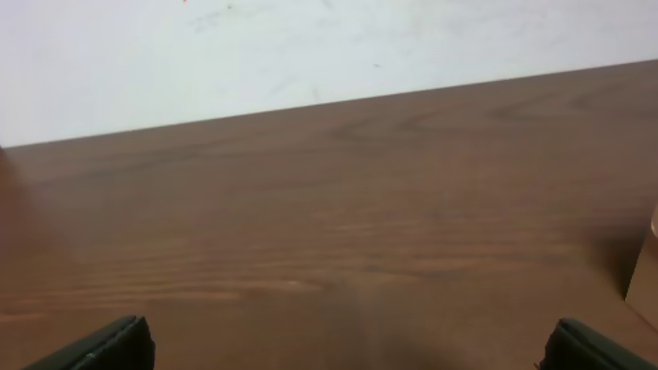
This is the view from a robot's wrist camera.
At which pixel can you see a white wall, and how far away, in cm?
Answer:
[314, 21], 54.4 centimetres
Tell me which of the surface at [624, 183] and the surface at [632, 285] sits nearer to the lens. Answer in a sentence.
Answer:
In the comparison between the surface at [624, 183] and the surface at [632, 285], the closer to the camera is the surface at [632, 285].
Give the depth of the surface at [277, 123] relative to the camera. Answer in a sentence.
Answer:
The depth of the surface at [277, 123] is 57.7 centimetres.
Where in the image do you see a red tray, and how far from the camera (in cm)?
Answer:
I can't answer that: there isn't a red tray in the photo.
